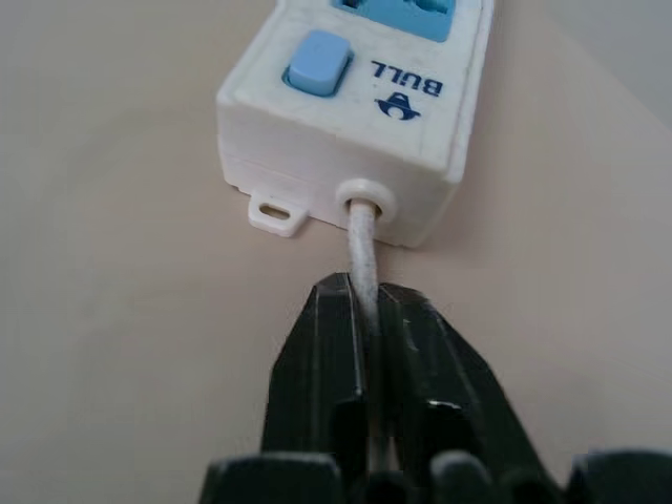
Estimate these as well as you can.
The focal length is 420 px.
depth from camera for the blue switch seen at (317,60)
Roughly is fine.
Approx. 10 centimeters
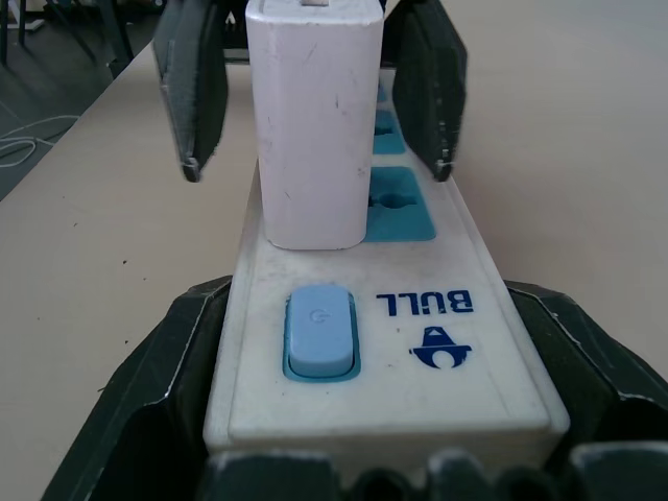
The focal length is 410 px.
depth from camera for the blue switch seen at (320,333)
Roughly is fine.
Approx. 7 centimeters
